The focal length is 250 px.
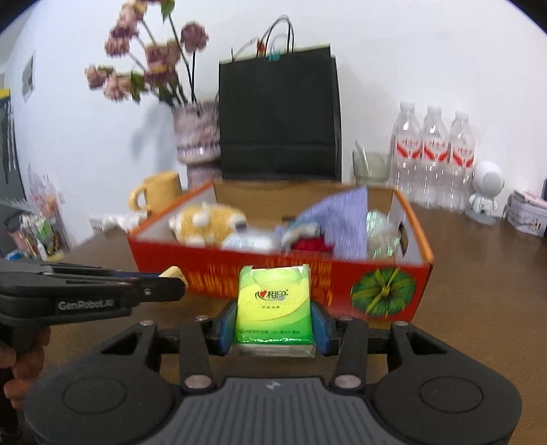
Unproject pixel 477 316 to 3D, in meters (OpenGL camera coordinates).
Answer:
(0.225, -0.078, -0.207)

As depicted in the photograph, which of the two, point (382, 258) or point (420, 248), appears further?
point (382, 258)

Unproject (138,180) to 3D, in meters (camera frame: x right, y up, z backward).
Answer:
(-0.506, 0.244, -0.830)

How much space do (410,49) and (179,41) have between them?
0.49 metres

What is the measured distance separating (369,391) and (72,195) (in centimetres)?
160.8

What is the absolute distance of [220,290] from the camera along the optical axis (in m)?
0.27

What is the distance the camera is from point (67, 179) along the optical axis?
1.06 m

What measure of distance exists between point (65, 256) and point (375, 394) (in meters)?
0.57

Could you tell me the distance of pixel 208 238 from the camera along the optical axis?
1.060 feet

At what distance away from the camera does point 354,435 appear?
38mm

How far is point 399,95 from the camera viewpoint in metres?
0.43

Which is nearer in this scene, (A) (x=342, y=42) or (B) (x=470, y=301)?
(B) (x=470, y=301)

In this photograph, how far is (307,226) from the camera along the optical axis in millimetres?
273

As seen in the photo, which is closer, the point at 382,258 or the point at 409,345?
the point at 409,345

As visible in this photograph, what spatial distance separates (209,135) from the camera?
54.1 centimetres

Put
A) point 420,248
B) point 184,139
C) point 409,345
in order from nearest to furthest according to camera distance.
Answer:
point 409,345, point 420,248, point 184,139

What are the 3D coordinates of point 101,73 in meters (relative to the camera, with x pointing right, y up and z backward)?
(-0.450, 0.451, -0.429)

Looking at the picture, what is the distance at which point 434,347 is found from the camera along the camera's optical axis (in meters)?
0.07

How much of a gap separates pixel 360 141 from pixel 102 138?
3.213ft

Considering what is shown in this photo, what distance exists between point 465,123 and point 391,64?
20.3 cm

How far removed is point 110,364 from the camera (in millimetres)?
54

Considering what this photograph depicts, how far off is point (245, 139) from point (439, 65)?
0.47 m

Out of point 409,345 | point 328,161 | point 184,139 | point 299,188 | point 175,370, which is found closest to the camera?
point 409,345
